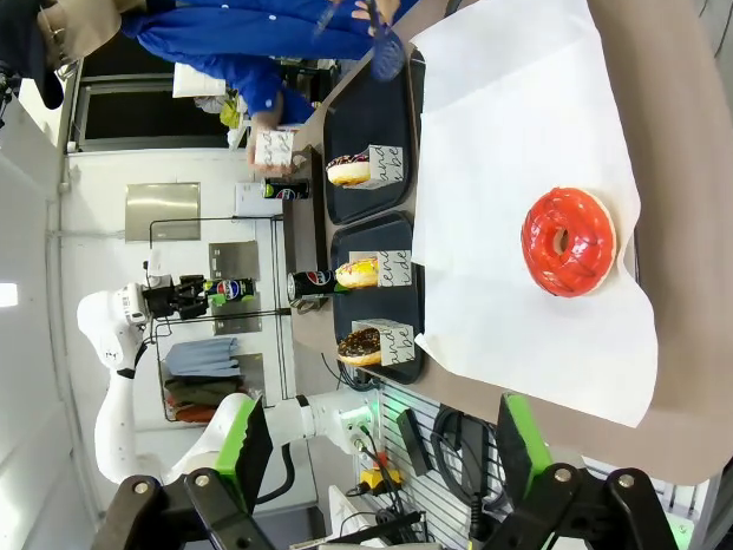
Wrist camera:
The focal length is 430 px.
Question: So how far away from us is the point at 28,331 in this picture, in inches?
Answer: about 123.9 in

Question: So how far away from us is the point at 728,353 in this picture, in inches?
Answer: about 8.8 in

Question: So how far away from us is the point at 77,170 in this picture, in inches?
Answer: about 157.6 in

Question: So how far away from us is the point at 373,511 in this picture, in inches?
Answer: about 41.0 in

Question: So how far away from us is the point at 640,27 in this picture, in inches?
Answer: about 10.2 in

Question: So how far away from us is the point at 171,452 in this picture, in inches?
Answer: about 166.3 in

